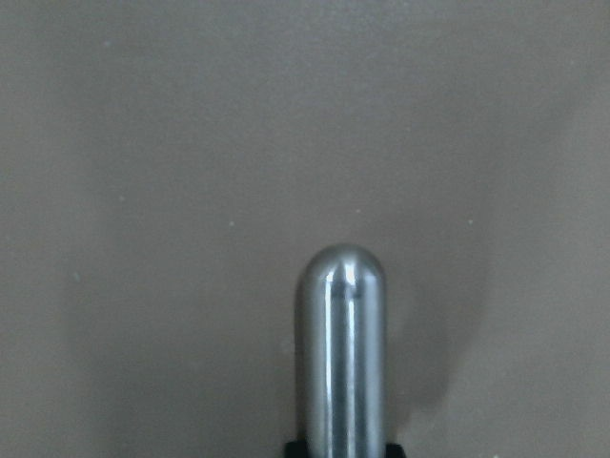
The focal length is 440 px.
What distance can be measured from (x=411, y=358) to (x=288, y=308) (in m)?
0.045

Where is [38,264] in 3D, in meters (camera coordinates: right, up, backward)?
(-0.084, -0.012, -0.138)

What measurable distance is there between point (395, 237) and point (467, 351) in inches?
1.85

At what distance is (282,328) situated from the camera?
5.67 inches

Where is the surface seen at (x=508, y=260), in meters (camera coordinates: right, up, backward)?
(0.066, -0.011, -0.143)

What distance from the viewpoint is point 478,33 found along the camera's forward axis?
132mm

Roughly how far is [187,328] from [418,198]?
0.085 metres

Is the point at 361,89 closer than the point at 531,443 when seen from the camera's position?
Yes

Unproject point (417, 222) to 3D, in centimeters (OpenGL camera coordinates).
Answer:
(3.6, 0.2, -14.0)

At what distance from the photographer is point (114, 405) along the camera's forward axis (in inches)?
5.76

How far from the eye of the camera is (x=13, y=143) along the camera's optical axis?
132 millimetres

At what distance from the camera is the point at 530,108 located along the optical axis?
136 mm

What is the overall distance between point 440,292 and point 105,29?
0.428 ft

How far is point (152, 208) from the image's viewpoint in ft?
0.448

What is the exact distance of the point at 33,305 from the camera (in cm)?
14.0

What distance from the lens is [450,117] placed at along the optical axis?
0.136 meters

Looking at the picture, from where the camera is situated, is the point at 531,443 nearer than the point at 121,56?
No

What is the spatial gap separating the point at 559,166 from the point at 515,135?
0.018 m

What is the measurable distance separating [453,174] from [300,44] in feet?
0.201

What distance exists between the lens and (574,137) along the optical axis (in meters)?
0.138
